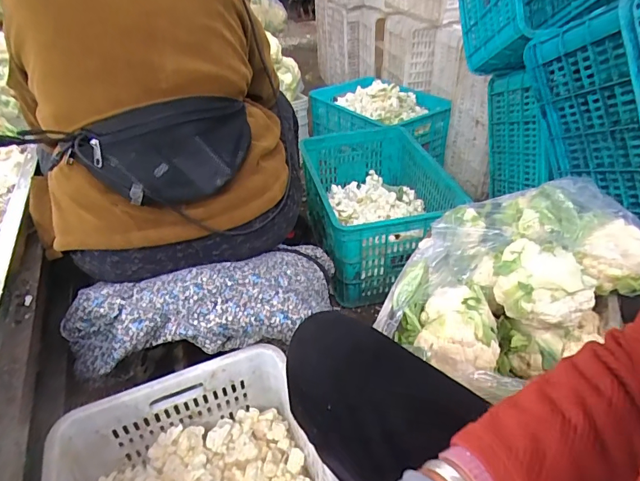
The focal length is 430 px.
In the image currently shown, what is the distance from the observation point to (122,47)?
0.641 meters

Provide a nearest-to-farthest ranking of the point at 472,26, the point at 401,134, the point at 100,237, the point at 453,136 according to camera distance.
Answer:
the point at 100,237
the point at 472,26
the point at 401,134
the point at 453,136

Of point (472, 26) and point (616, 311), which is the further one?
point (472, 26)

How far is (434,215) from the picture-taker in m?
0.981

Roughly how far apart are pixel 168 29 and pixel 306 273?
17.19 inches

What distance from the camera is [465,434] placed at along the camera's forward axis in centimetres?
30.9

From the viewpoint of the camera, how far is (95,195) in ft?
2.234

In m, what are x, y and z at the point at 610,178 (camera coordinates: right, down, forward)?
(0.563, -0.120, 0.834)

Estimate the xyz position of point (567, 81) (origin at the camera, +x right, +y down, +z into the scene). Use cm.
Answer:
(47.8, -30.7, 83.0)

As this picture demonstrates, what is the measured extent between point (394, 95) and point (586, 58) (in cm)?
93.5

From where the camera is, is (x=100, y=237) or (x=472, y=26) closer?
(x=100, y=237)

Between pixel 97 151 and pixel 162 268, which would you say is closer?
pixel 97 151

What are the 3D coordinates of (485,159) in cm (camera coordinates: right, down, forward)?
(55.3, -27.0, 143.5)

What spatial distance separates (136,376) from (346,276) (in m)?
0.533

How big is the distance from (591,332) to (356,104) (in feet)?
4.213

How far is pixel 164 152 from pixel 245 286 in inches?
9.19

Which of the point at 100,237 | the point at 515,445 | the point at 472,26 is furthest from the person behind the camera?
the point at 472,26

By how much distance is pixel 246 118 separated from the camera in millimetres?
750

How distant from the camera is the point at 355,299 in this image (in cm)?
116.1

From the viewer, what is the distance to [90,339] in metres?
0.705

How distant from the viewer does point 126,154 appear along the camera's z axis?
24.60 inches

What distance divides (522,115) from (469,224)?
1.330 ft

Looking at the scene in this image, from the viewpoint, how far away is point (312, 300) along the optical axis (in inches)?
27.22
